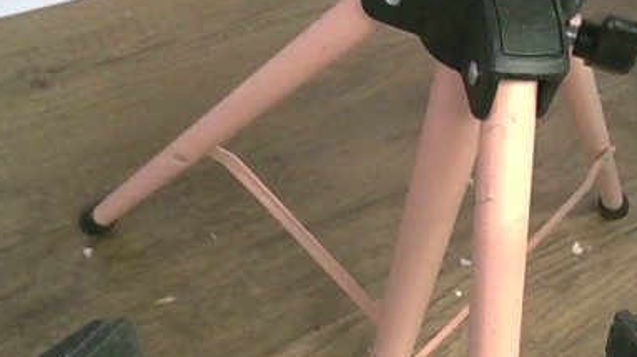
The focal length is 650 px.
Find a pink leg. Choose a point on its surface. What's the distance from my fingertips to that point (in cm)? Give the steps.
Where the fingertips would meet: at (373, 355), depth ≈ 9.5 cm
Pink leg: at (446, 155), depth ≈ 21.6 cm
Ahead = object depth − fingertip depth = 21.6 − 9.5 = 12.1 cm
Right of the fingertips ≈ 2.5 cm
Down from the fingertips ≈ -2.3 cm
Distance = √(ahead² + right² + down²) = √(12.1² + 2.5² + (-2.3)²) = 12.6 cm
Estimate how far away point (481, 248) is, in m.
0.155
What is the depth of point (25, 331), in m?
0.358
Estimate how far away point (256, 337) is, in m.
0.367
